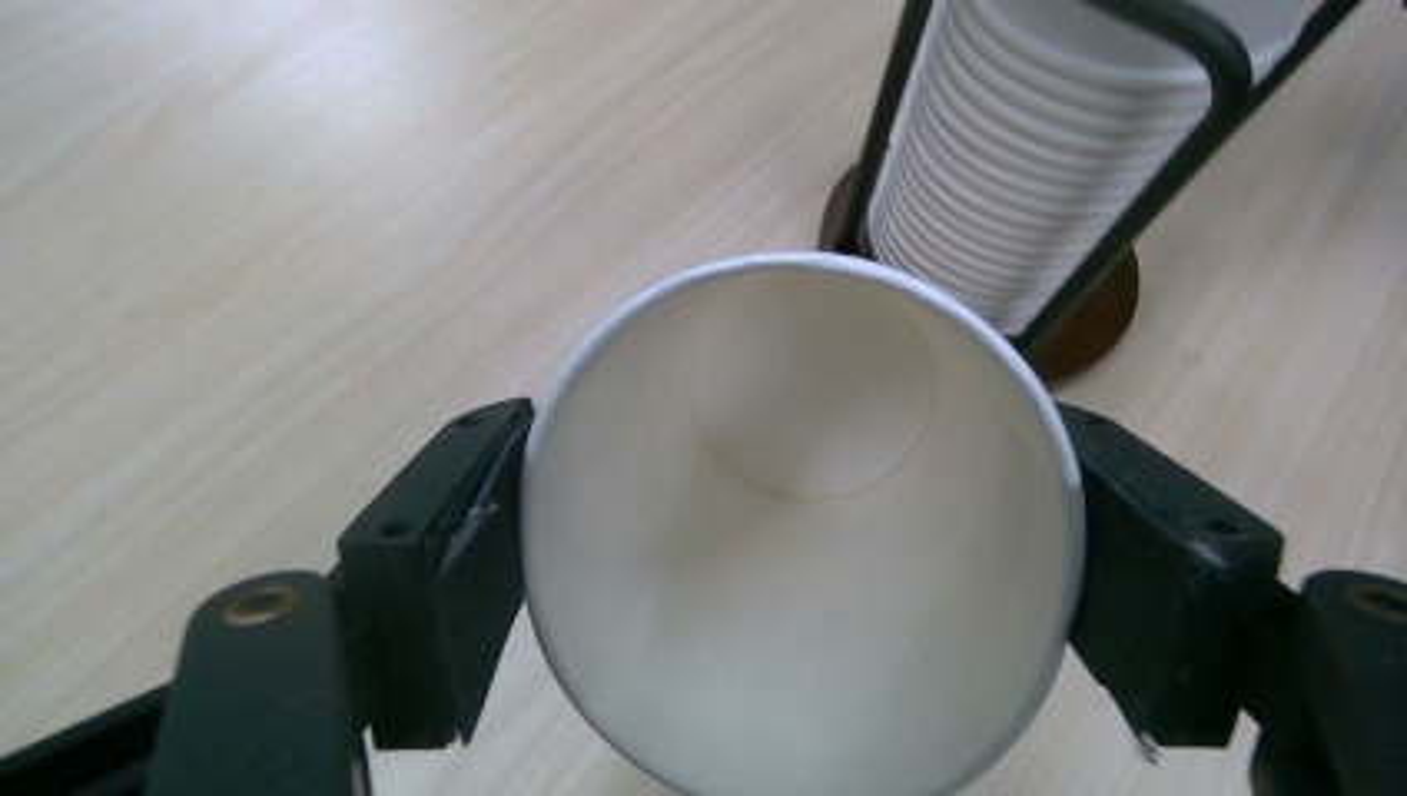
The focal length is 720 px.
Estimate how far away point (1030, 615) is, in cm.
8.4
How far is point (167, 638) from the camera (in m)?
0.19
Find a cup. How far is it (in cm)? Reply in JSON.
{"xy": [804, 505], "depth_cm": 13.5}
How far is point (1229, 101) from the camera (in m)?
0.13
